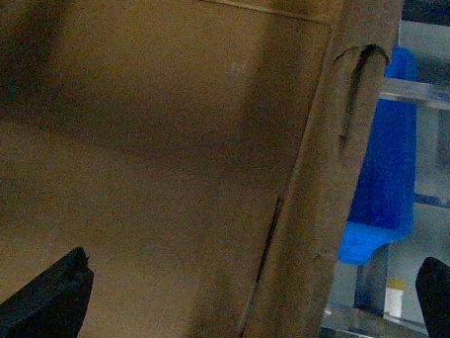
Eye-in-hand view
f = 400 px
- Along the gripper's pointing direction, would the box at (153, 98) lie beyond a 43 cm advance?
- nope
- Is the box at (153, 98) on the left or right of the gripper as seen in the photo?
- left
